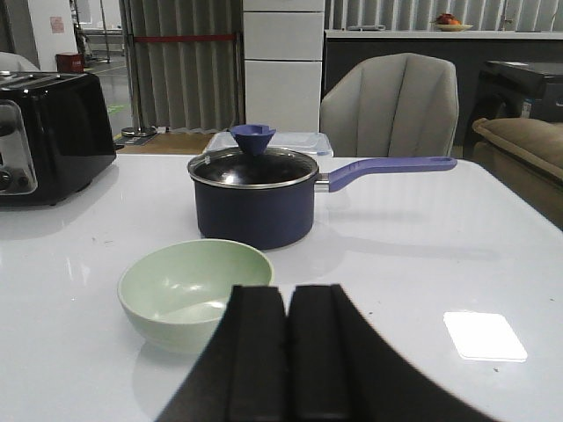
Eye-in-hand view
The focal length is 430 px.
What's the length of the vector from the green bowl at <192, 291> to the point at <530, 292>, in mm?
359
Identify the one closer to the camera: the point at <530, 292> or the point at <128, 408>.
point at <128, 408>
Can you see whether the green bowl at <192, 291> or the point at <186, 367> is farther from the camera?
green bowl at <192, 291>
